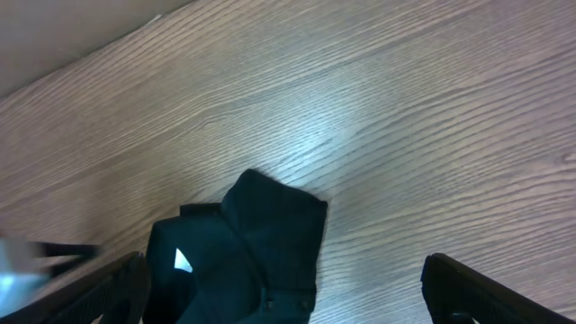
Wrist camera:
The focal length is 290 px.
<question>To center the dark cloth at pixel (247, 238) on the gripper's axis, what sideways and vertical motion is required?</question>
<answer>4.6 centimeters to the left and 15.1 centimeters down</answer>
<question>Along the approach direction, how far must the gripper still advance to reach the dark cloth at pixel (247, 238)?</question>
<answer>19.8 centimeters</answer>
